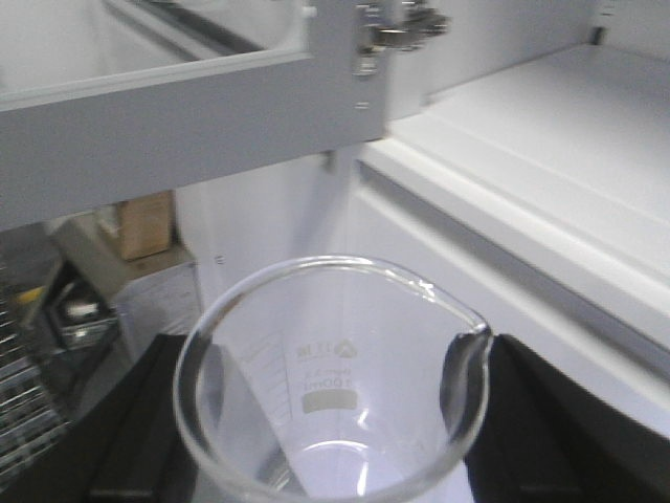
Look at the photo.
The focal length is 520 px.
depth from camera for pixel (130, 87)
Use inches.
The depth is 15.1 in.

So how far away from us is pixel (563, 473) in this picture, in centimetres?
That's 7.5 cm.

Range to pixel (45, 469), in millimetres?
I'd say 71 mm.

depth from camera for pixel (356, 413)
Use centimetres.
I'd say 12.9 cm.

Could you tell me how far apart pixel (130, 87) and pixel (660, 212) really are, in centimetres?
Close to 42.5 cm.

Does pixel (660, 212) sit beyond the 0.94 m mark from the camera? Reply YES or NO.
NO

